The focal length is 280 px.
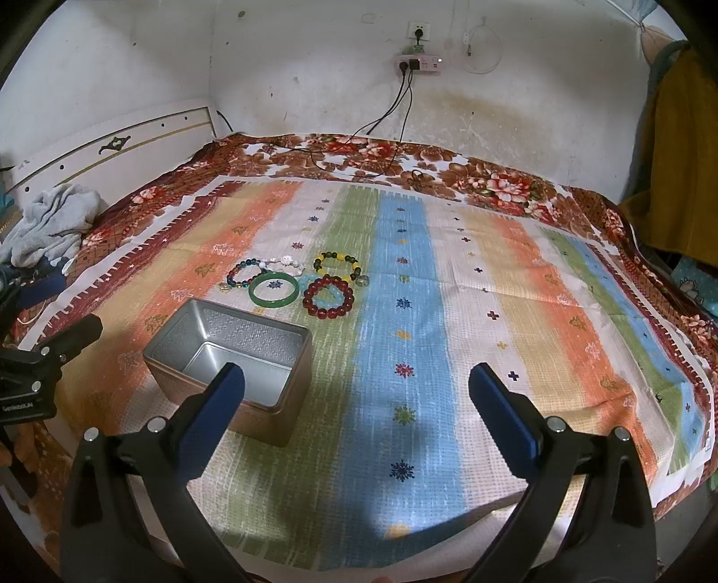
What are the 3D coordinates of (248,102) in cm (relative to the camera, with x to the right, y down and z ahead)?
(-53.3, -90.6, 102.1)

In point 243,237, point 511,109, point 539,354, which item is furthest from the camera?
point 511,109

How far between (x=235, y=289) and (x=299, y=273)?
0.10 metres

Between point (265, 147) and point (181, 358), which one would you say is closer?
point (181, 358)

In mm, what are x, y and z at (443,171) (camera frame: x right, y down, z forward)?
(315, -444, 932)

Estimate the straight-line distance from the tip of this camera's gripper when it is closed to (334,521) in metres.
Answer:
0.16

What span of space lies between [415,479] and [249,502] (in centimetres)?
14.6

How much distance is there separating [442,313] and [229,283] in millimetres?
320

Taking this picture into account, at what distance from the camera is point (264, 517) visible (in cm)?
15.9

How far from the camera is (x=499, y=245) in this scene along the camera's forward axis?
577 mm

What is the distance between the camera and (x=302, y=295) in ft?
1.29

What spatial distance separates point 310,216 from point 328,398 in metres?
0.44

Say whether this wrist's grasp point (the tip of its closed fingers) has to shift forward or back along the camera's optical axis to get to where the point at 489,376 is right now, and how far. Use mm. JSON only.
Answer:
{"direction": "back", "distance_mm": 35}

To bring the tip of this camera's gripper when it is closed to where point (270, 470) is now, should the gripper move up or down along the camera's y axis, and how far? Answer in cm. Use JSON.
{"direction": "down", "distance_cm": 12.2}

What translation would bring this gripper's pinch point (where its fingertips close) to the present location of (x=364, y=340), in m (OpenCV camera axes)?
(0.006, 0.026, 0.206)

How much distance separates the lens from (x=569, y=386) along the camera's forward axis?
0.921ft

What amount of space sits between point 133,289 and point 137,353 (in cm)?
16.1

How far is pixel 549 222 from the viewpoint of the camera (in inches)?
31.08

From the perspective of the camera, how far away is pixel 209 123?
102.2cm

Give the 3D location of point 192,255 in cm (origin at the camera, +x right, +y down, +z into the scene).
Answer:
(-30.7, -6.3, 43.9)

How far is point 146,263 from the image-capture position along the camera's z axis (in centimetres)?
40.7

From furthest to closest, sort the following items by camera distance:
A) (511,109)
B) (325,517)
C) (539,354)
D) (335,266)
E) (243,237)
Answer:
(511,109)
(243,237)
(335,266)
(539,354)
(325,517)

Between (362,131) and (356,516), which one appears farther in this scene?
(362,131)

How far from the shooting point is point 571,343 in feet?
1.14

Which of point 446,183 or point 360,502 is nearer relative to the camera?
point 360,502

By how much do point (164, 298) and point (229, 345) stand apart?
0.16m

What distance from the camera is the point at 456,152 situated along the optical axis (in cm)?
102.9
